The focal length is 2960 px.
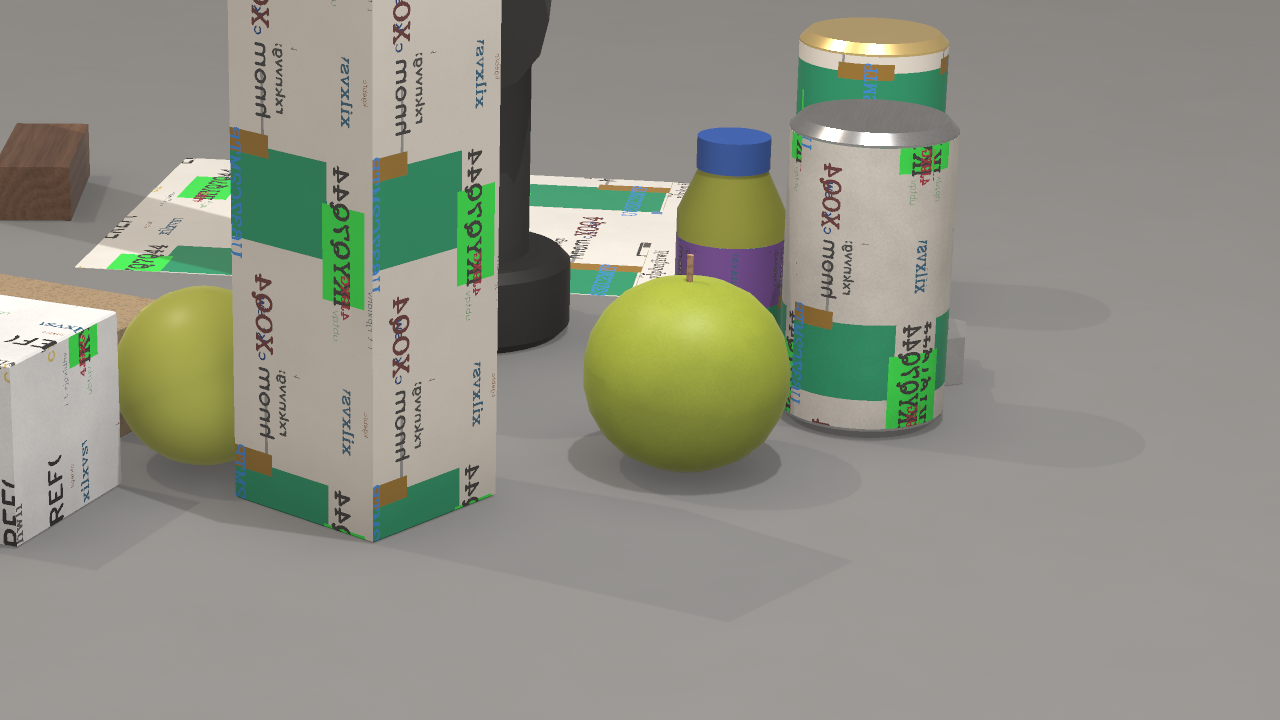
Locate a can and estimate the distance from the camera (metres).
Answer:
(868, 265), 1.132 metres

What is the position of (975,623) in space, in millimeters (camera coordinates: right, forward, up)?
(111, 983, -87)

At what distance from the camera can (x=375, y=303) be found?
101.1 centimetres

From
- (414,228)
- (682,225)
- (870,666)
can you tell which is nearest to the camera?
(870,666)

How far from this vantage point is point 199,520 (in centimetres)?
105.4

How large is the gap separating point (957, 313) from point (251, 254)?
1.294ft

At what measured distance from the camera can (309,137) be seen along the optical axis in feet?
3.315

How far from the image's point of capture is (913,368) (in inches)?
45.26

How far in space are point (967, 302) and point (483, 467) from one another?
1.110 feet

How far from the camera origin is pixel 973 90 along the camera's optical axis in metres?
1.758

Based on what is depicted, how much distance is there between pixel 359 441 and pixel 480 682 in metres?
0.134

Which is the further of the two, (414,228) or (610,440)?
(610,440)

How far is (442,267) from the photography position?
3.394 feet

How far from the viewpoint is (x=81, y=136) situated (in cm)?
147.8

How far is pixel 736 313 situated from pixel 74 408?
241 millimetres

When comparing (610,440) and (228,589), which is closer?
(228,589)

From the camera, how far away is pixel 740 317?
1.087 meters

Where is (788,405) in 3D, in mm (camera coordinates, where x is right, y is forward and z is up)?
(59, 1168, -18)
